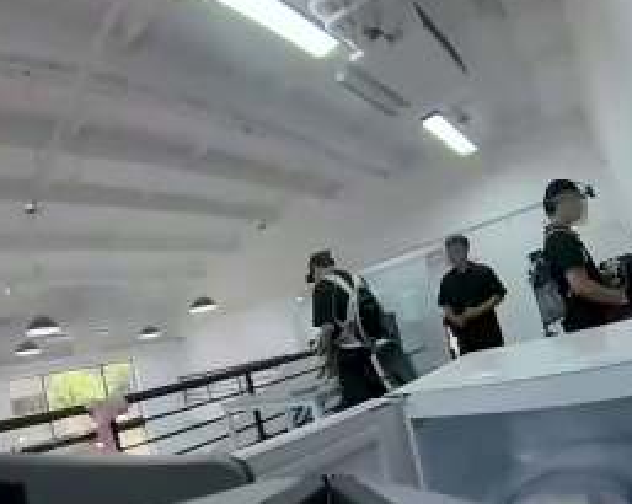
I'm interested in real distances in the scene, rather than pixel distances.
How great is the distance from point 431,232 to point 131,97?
3.919 m

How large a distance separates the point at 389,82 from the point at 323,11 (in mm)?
947

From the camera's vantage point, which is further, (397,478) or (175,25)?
(175,25)

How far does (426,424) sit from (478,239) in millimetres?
4731

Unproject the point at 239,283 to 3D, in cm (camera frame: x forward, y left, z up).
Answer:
(551.6, 115.1, -47.2)

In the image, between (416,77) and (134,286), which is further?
(134,286)

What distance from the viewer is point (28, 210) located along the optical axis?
3.151 metres

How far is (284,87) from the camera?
337.4 centimetres

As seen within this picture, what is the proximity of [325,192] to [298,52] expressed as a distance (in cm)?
263.5

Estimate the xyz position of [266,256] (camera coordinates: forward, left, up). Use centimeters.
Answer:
(560.1, 74.6, -6.9)

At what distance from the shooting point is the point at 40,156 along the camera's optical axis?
311.4 centimetres

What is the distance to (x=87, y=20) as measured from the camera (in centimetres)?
207.2

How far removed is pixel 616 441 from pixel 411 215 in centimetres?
487.8

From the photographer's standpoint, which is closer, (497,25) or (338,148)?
(497,25)

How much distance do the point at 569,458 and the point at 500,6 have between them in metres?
3.130

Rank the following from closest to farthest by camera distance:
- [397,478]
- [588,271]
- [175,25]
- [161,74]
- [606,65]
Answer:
[397,478] → [588,271] → [606,65] → [175,25] → [161,74]

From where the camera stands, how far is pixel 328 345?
2369 millimetres

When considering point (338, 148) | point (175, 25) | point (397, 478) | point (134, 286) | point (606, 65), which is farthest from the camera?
point (134, 286)

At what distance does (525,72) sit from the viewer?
3.221 m

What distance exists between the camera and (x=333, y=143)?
449.3 centimetres

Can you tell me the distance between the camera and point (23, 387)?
14.457 feet

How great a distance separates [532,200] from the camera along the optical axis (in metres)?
4.234

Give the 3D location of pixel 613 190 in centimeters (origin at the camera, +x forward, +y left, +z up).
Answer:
(354.2, -337.1, 78.2)
